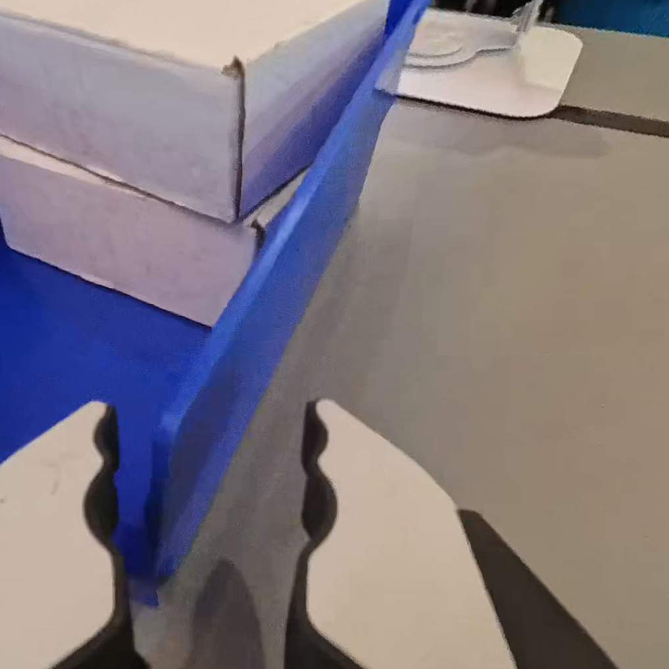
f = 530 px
| depth to the spot at 270,565 | 7in |
| camera range to the spot at 63,79 | 8in |
| the spot at 509,204 depth estimate | 14in |
| camera range to the spot at 516,400 | 10in |
